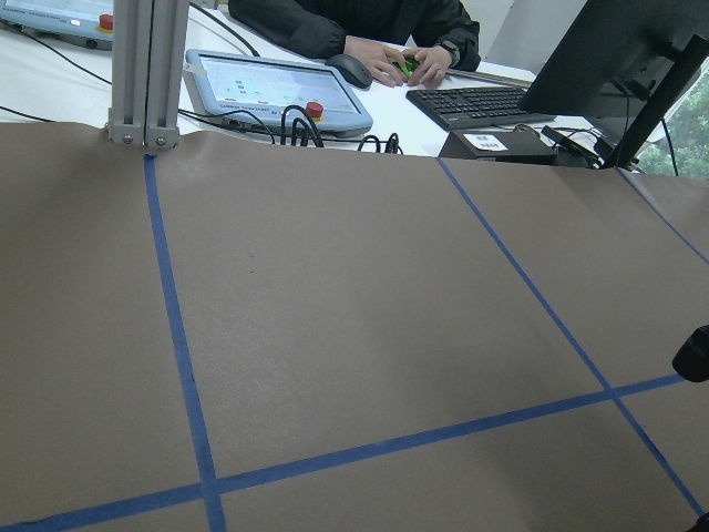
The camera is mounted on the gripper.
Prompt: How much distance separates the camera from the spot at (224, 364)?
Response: 15.5 inches

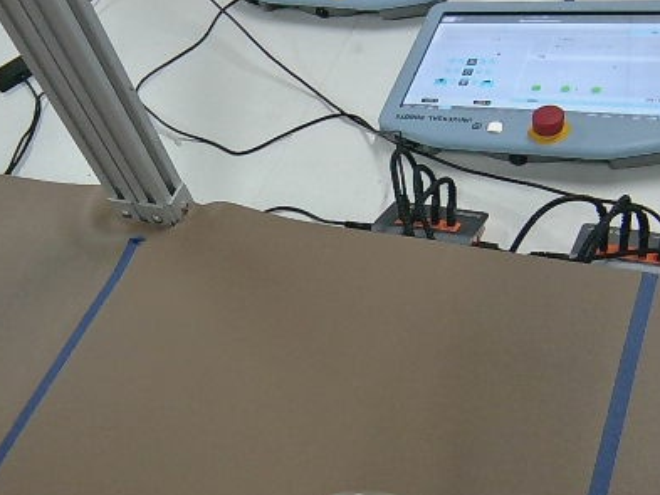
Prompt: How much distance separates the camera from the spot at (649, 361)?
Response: 19.3 inches

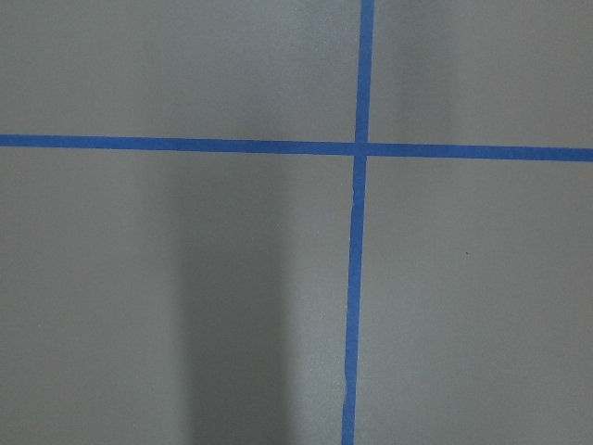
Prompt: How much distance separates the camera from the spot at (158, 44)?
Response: 13.6 inches

